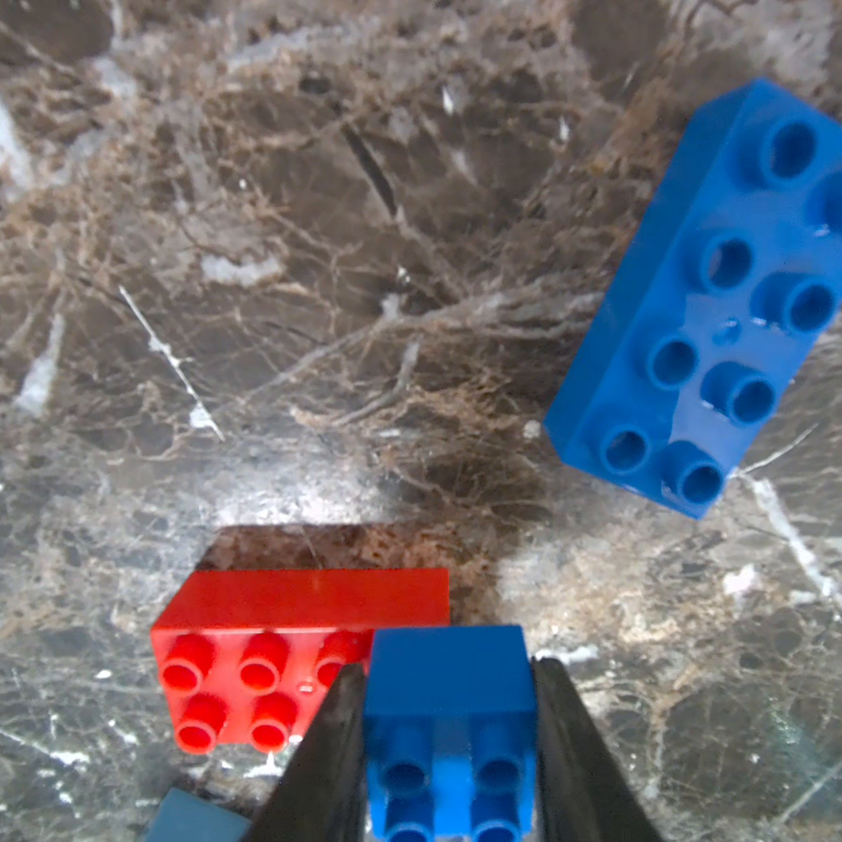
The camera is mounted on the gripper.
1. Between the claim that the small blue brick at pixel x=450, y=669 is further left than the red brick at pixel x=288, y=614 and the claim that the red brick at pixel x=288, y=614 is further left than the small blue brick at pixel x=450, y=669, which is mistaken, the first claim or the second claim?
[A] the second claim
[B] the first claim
[B]
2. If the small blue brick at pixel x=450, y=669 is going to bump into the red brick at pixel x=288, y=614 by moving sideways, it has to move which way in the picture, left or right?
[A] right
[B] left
[B]
